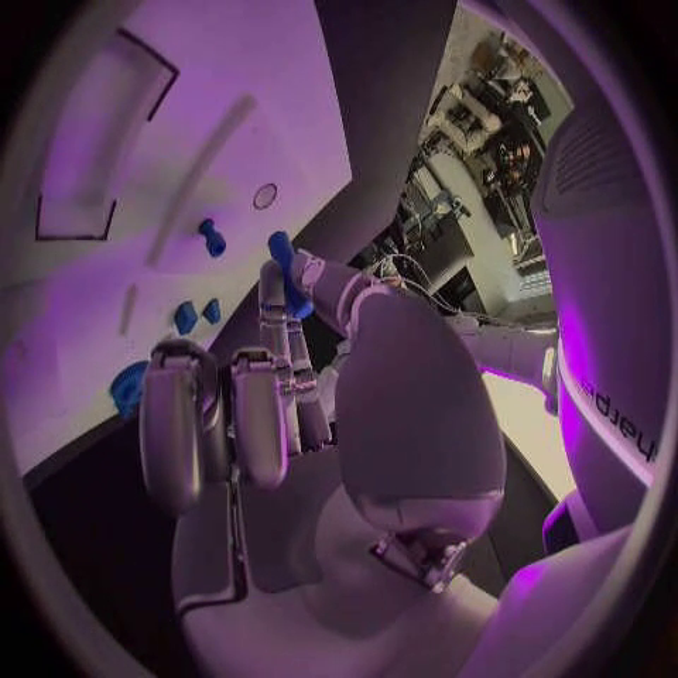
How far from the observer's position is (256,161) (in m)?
0.102

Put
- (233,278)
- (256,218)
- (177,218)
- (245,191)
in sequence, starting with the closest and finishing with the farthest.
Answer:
(177,218) < (245,191) < (256,218) < (233,278)

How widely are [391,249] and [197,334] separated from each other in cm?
77.3

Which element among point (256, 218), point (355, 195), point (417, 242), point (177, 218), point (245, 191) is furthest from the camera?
point (417, 242)

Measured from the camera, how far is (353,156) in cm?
17.8

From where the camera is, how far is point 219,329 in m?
0.281

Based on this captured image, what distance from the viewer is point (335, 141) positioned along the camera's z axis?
0.139 meters

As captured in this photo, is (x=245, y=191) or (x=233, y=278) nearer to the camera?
(x=245, y=191)

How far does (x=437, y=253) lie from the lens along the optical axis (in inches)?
51.42

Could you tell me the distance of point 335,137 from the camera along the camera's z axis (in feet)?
0.440

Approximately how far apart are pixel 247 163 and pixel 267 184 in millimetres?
29

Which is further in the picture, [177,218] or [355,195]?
[355,195]

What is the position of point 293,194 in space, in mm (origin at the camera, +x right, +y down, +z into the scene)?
(-40, -111, 161)

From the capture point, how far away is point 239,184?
0.106m

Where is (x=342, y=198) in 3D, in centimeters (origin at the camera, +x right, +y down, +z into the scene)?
(1.2, -15.8, 24.3)

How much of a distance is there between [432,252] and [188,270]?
5.129ft

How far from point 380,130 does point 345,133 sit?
58mm

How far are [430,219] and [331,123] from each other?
150.1cm

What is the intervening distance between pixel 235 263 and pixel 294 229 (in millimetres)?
81

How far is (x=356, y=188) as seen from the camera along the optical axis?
0.246 metres

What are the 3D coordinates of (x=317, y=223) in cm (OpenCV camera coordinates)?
(-2.5, -13.1, 25.5)

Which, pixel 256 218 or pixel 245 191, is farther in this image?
pixel 256 218

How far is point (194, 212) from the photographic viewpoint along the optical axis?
9.3 cm
